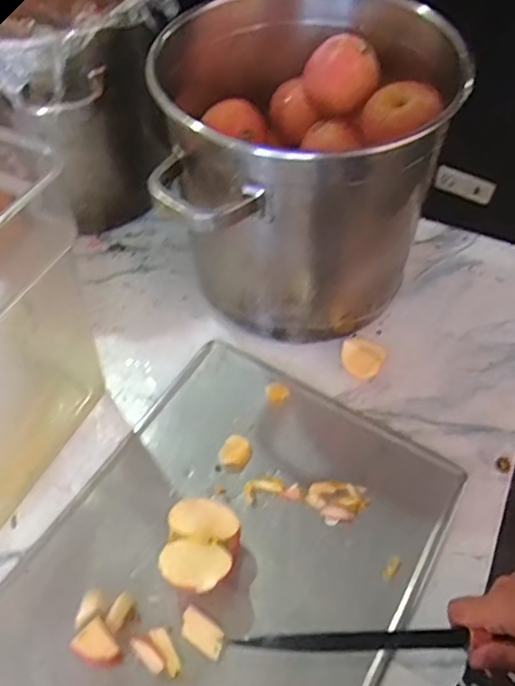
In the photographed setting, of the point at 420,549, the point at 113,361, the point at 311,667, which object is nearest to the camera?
the point at 311,667

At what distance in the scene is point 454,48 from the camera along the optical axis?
0.55 meters

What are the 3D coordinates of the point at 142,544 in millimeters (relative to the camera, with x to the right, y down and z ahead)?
(-113, 198, 576)

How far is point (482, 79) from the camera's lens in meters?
1.17

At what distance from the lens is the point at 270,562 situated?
1.877 ft

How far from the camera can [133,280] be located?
2.580ft

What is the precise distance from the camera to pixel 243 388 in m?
0.68

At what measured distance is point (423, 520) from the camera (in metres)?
0.59

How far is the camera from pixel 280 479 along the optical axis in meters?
0.61

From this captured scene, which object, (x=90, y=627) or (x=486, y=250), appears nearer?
(x=90, y=627)

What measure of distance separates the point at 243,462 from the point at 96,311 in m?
0.28

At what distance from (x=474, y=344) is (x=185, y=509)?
397 millimetres

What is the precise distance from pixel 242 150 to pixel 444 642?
0.43m

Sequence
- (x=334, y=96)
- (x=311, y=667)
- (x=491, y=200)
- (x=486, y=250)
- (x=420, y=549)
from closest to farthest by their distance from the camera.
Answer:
(x=311, y=667), (x=420, y=549), (x=334, y=96), (x=486, y=250), (x=491, y=200)

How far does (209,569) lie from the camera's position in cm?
52.1

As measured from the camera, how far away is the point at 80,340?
2.172ft

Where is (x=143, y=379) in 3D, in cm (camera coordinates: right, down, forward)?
(-13.7, 4.3, 70.2)

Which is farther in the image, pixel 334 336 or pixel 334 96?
pixel 334 336

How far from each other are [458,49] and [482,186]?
1020 mm

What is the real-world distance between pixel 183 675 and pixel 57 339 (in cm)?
35.9

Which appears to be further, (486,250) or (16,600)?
(486,250)

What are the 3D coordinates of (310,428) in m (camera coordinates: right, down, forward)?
(0.058, 0.094, 0.644)
